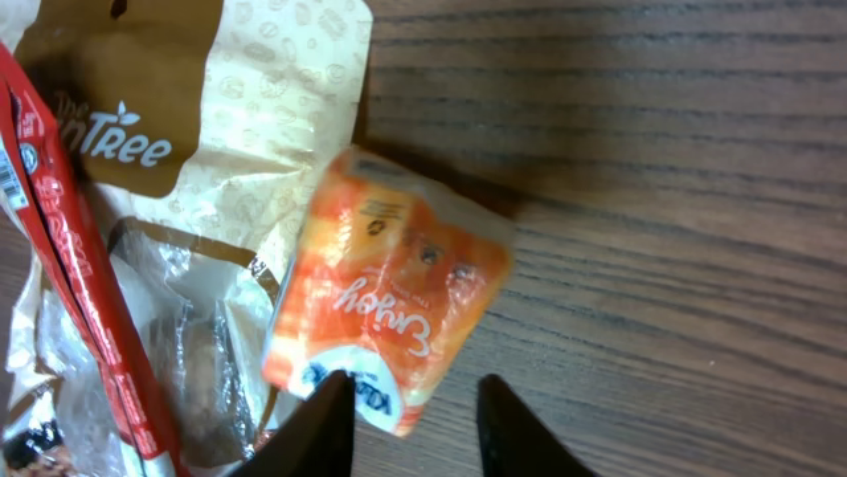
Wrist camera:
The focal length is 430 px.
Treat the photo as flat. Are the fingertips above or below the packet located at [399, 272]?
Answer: Below.
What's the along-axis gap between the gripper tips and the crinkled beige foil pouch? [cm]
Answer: ~5.4 cm.
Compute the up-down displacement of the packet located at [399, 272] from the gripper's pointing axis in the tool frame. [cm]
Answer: 2.3 cm up.
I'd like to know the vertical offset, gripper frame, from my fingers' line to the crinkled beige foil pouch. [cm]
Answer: 5.9 cm up.
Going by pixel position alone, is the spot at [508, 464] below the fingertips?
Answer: Yes.
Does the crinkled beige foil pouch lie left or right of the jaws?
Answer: Left.
